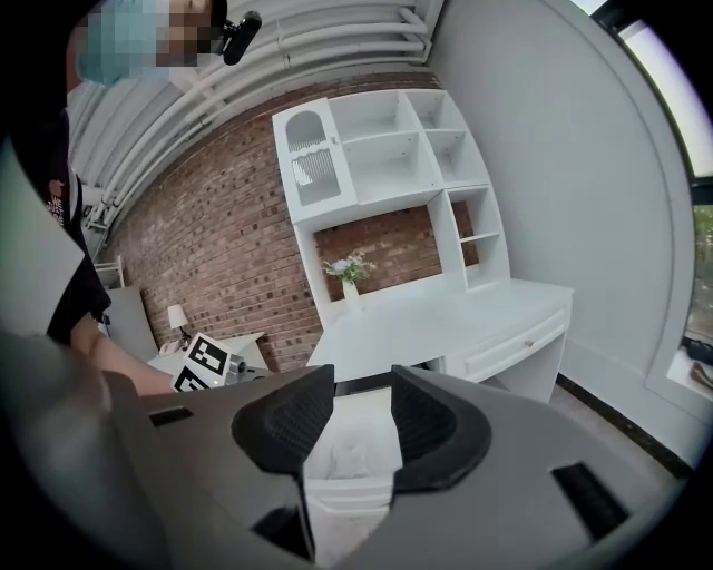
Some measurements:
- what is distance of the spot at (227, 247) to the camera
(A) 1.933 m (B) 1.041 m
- (B)
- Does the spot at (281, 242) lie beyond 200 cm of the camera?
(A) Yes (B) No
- (B)
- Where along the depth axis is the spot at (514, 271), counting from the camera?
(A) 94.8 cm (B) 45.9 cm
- (A)
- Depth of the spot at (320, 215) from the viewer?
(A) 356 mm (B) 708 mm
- (B)
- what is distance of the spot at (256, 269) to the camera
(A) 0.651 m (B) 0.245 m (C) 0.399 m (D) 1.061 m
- (D)
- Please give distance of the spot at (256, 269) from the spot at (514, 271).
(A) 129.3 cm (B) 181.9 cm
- (B)
